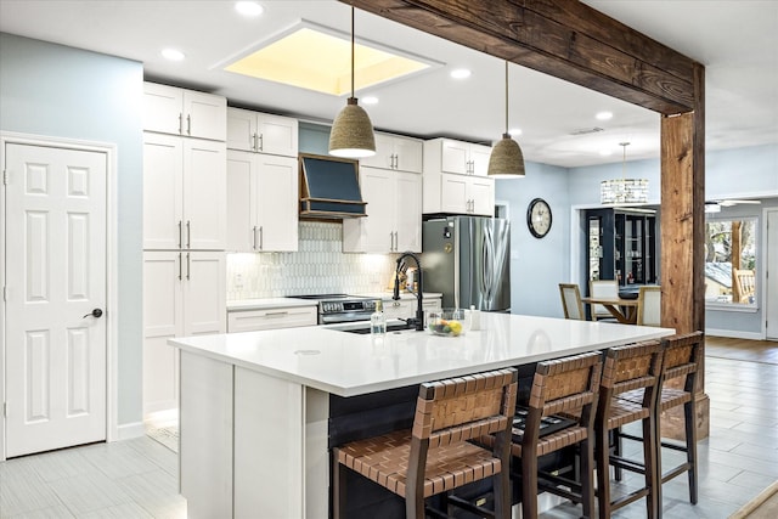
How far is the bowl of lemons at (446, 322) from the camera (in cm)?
314.8
